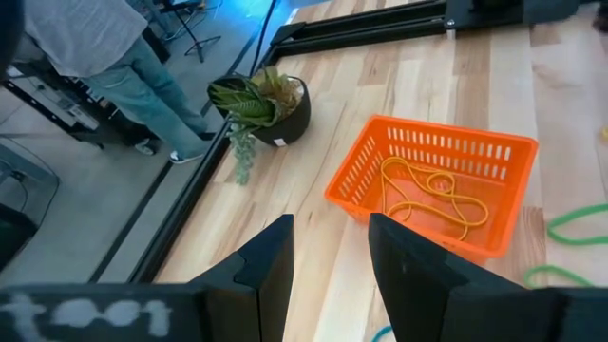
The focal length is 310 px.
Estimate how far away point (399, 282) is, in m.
0.08
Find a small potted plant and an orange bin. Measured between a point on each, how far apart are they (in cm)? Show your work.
Small potted plant: pixel (262, 101), depth ≈ 37.4 cm
Orange bin: pixel (486, 158), depth ≈ 28.7 cm
Offset in the image plane ≈ 23.4 cm
Depth offset = 37.4 − 28.7 = 8.7 cm
Distance = √(offset in the image plane² + depth offset²) = √(23.4² + 8.7²) = 25.0 cm
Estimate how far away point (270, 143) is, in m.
0.44
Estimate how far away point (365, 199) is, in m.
0.34
